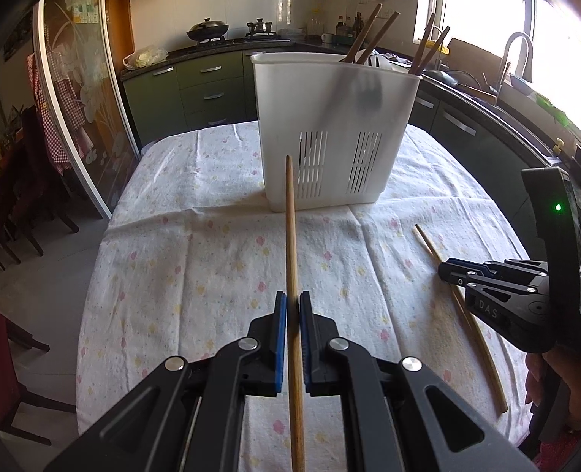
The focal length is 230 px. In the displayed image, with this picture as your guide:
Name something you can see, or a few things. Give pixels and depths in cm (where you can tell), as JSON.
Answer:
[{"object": "wooden chopstick", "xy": [290, 228], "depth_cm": 15.3}, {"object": "white slotted utensil holder", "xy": [333, 125], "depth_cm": 17.9}, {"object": "faucet", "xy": [505, 50]}]

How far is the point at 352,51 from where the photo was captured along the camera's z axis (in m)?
0.130

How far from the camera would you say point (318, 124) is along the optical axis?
17.7cm

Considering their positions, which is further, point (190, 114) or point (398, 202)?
point (190, 114)

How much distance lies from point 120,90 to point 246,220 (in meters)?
1.740

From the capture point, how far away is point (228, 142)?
1.187ft

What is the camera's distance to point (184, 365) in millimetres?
65

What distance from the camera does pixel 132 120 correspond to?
1.306 metres

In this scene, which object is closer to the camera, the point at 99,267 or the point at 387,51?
the point at 99,267

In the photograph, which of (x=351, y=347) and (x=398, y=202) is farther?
(x=398, y=202)

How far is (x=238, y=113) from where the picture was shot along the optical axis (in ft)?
5.391

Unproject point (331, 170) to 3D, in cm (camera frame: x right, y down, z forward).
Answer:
(3.9, -6.4, 21.8)

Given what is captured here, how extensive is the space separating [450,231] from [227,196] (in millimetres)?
280

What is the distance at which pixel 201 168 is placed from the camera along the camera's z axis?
1.026 ft

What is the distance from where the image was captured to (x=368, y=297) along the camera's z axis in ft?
0.633

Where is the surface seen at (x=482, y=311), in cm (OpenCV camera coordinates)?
(12.8, 4.9, 11.0)

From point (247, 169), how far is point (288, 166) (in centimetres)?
14.6

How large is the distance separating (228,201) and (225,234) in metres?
0.049
